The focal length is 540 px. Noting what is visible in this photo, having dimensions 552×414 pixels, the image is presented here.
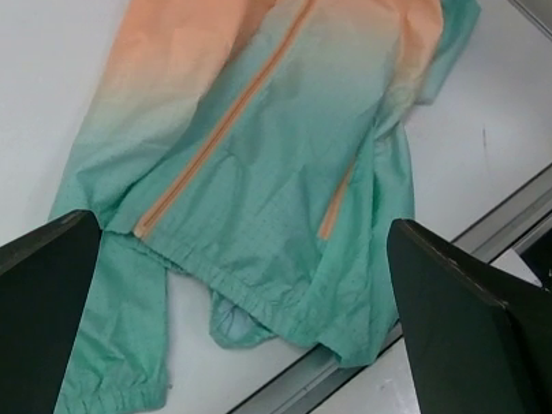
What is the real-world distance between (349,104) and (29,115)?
342 mm

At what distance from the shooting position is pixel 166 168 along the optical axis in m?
0.54

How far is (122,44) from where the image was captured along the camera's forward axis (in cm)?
57.5

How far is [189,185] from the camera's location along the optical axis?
53.7 centimetres

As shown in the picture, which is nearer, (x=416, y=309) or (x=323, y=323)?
(x=416, y=309)

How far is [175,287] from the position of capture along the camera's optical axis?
511 millimetres

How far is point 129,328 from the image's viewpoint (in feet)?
1.55

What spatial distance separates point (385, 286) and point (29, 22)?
493mm

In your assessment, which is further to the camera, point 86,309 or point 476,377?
point 86,309

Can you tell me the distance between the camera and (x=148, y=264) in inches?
19.83

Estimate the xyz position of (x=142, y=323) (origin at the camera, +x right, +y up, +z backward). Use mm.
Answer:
(-118, -102, -479)

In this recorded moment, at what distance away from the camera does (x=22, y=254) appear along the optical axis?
10.8cm

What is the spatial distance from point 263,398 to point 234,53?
0.37m

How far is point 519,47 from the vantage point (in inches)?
29.51

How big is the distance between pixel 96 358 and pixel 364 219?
0.918 ft

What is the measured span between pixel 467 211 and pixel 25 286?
57.6 cm

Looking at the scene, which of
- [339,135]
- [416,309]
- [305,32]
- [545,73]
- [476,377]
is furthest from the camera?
[545,73]

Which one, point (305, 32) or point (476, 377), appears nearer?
point (476, 377)

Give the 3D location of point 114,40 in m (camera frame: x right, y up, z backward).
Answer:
(-0.191, 0.196, -0.614)

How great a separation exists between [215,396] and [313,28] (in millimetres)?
423

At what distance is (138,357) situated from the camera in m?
0.47

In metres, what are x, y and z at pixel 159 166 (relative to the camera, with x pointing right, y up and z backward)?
(-0.118, 0.042, -0.536)

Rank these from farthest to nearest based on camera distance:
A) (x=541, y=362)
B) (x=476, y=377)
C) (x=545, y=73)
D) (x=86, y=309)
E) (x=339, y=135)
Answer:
(x=545, y=73) > (x=339, y=135) > (x=86, y=309) > (x=476, y=377) > (x=541, y=362)
